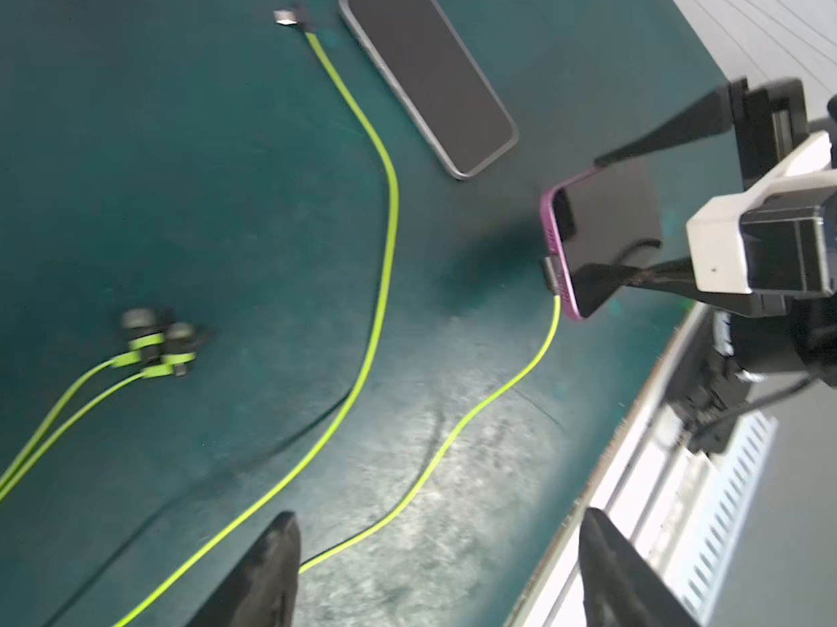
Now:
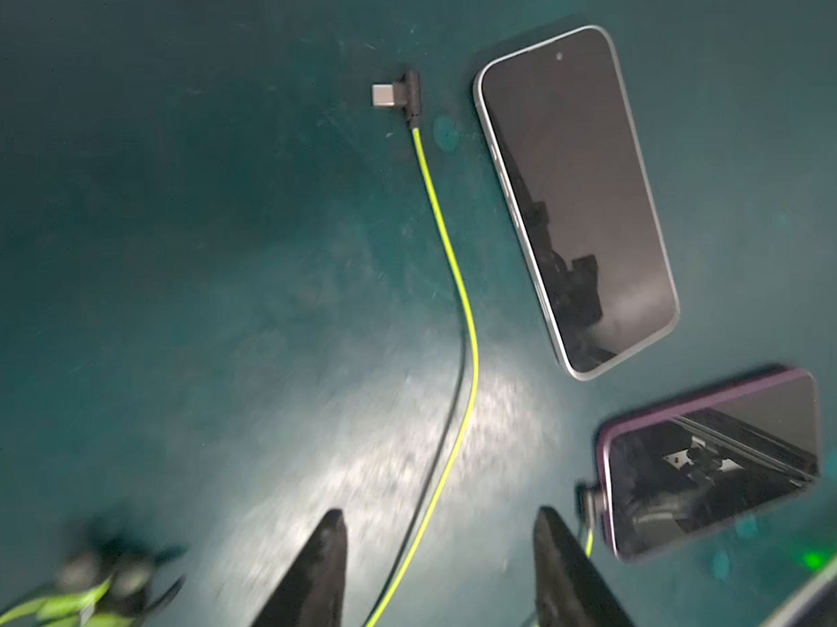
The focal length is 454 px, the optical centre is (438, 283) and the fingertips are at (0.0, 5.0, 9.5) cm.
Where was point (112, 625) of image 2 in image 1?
[173, 367]
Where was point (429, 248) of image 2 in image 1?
[338, 105]
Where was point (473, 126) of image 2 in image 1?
[347, 34]
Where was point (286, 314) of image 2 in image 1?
[252, 152]
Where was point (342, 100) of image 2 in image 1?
[258, 26]
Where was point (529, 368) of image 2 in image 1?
[429, 179]
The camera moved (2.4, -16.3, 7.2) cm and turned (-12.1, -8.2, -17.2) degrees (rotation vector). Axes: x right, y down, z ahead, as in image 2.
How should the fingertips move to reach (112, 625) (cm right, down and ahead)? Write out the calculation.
Same point in image 1: (173, 367)
Lens distortion: small
Corrected for the turn = (173, 367) rotated by (12.1, 8.2, 17.2) degrees = (255, 202)
Parallax in y = 202 - 625 = -423 px
Pixels from centre = 202 - 283 = -81 px
Depth = (focal length * move down - pixels from centre * move ahead) / parallax = (454 * (-16.3) - (-81) * 7.2) / (-423) = (-7400.2 - (-583.2)) / (-423) = -6817 / (-423) = 16.1 cm
Right of the camera: about -11.6 cm
Down from the camera: about 11.4 cm
Offset = (right, down, depth) - fingertips = (-11.6, 11.4, 16.1) - (0.0, 5.0, 9.5) = (-11.6, 6.4, 6.6) cm
Between the fingers? no
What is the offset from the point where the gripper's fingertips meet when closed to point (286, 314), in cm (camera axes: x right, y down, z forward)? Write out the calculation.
Same point in image 1: (252, 152)
Lens distortion: small
Corrected for the turn = (252, 152) rotated by (12.1, 8.2, 17.2) degrees = (373, 5)
Parallax in y = 5 - 314 = -309 px
Pixels from centre = 5 - 283 = -278 px
Depth = (focal length * move down - pixels from centre * move ahead) / parallax = (454 * (-16.3) - (-278) * 7.2) / (-309) = (-7400.2 - (-2001.6)) / (-309) = -5398.6 / (-309) = 17.5 cm
Right of the camera = (x - centre x) * depth / focal length = (286 - 438) * 17.5 / 454 = -5.9 cm
Down from the camera = (y - centre y) * depth / focal length = (314 - 283) * 17.5 / 454 = 1.2 cm
Offset = (right, down, depth) - fingertips = (-5.9, 1.2, 17.5) - (0.0, 5.0, 9.5) = (-5.9, -3.8, 8.0) cm
Between the fingers? no
